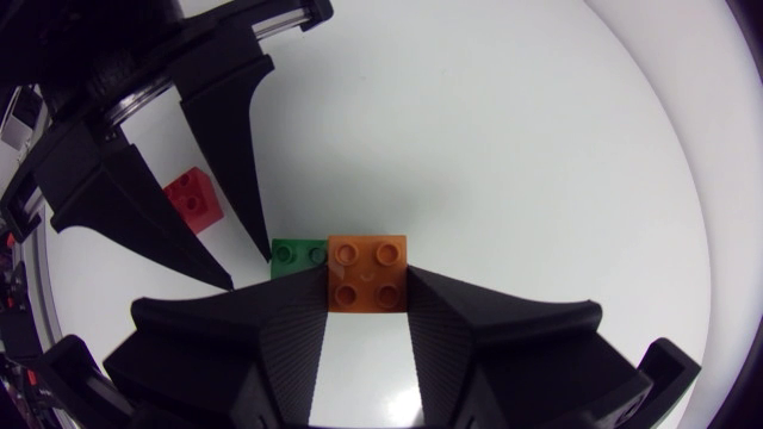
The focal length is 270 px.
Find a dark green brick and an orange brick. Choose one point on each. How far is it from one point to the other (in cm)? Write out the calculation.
Dark green brick: pixel (299, 253), depth ~ 12.5 cm
Orange brick: pixel (367, 277), depth ~ 10.5 cm
Difference in the image plane ~ 3.3 cm
Depth difference = 12.5 - 10.5 = 2.0 cm
Distance = sqrt(difference in the image plane**2 + depth difference**2) = sqrt(3.3**2 + 2.0**2) = 3.9 cm
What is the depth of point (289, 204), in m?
0.153
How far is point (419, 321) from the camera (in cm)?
8.3
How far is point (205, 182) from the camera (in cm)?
14.1
